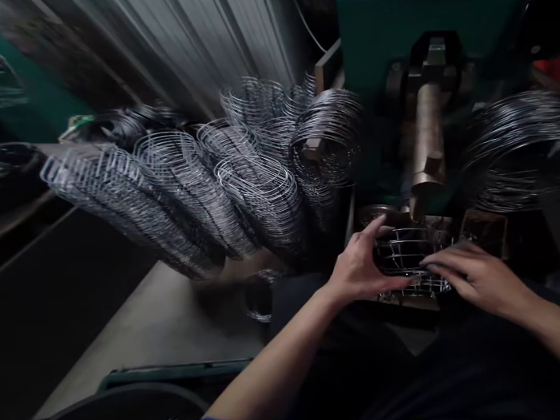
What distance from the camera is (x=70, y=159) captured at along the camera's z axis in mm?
748

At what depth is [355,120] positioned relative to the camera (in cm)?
46.7

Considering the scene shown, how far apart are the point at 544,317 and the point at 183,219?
953mm

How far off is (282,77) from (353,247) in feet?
4.053

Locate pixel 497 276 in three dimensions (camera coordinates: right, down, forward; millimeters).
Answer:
(232, 98, 221)

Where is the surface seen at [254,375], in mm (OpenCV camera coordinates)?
(-24, 251, 315)

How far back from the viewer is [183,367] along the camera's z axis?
70.9cm

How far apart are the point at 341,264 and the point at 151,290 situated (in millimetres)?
1177

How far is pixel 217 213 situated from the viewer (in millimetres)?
892

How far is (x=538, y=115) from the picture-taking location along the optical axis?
29.7 centimetres

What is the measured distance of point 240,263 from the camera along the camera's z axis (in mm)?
1221

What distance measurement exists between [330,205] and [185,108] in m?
1.197

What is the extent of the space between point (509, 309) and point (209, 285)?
3.787ft

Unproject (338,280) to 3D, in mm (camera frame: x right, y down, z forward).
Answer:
(80, 127, 337)

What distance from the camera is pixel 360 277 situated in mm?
320

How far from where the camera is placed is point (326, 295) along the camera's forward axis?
334 millimetres

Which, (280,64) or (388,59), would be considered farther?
(280,64)

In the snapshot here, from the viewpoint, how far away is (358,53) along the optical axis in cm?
43.8

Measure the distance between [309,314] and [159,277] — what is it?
113.4 cm
